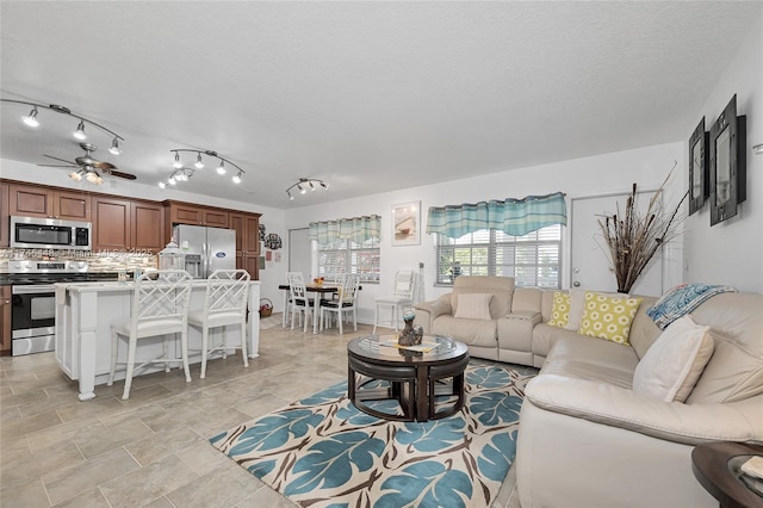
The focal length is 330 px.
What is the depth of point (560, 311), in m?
3.488
